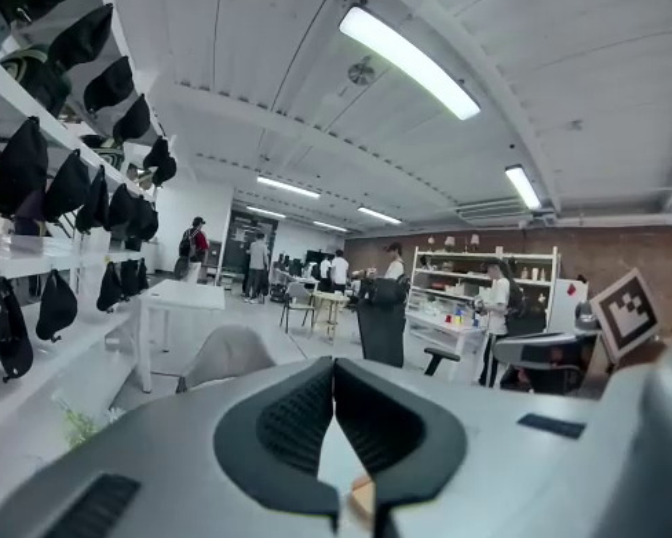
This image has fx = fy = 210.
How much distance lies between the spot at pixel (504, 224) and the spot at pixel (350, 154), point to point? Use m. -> I get 3.44 m.
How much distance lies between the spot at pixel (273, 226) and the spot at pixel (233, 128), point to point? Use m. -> I get 2.69 m.
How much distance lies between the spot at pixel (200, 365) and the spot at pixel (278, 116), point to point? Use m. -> I get 2.75 m.
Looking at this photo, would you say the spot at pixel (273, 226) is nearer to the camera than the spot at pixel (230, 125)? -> nope
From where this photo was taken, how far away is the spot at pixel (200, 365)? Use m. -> Close to 0.83 m.
